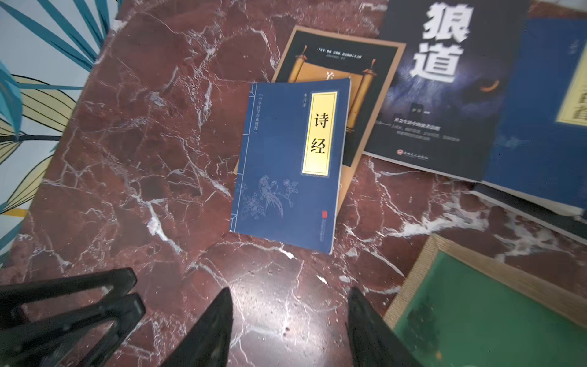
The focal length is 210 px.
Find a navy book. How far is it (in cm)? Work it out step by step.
Location: (288, 176)
Edge pixels: (280, 241), (298, 83)
Apparent size = sqrt((298 - 280)**2 + (241 - 83)**2) = 159 px
Physical size ~ 18.4 cm
Distance from the camera = focal length * physical size / apparent size = 210 * 18.4 / 159 = 24.3 cm
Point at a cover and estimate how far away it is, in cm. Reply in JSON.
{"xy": [439, 116], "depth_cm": 23.8}
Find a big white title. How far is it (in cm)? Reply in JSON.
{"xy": [437, 59], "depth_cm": 24.7}
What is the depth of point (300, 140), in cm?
25.1
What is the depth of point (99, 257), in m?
0.312
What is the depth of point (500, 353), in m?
0.140
